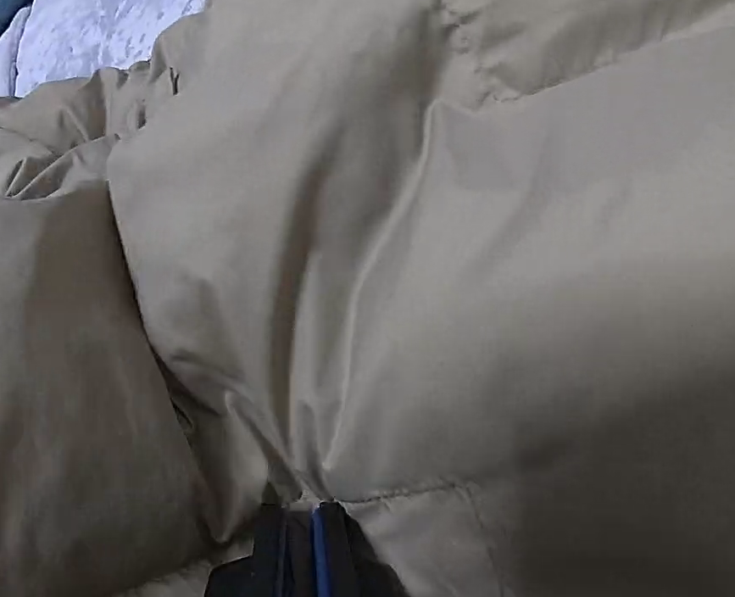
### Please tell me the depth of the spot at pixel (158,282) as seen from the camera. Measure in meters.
0.13 meters

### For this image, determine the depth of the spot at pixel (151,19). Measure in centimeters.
26 centimeters

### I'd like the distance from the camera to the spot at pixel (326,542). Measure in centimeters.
9 centimeters

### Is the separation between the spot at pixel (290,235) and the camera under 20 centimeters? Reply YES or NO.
YES

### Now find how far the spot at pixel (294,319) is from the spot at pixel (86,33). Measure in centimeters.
32 centimeters

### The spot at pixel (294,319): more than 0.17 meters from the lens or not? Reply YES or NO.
NO

